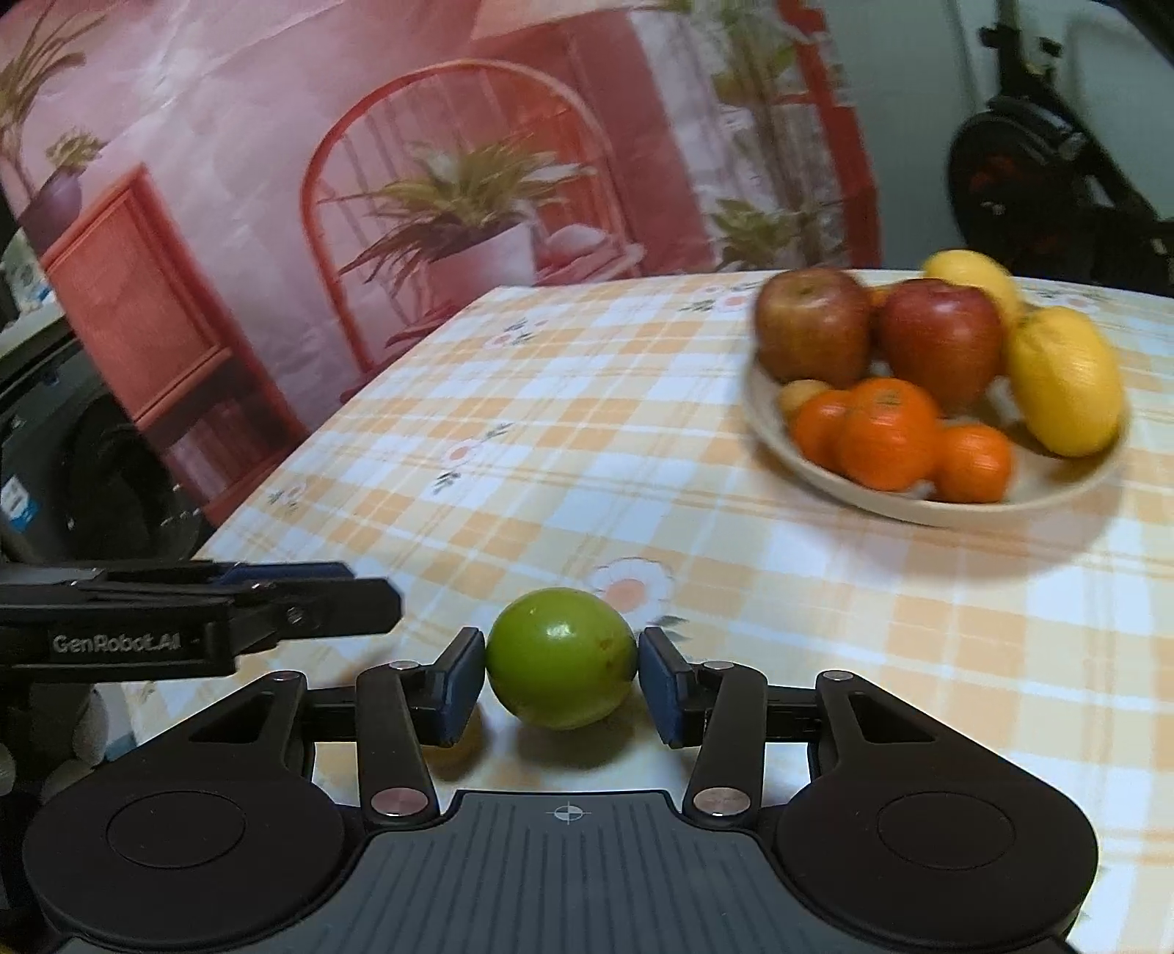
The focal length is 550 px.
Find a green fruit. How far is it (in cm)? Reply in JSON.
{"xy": [560, 654], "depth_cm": 13.3}
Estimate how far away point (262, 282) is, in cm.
56.4
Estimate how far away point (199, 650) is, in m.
0.11
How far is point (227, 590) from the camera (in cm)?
13.4
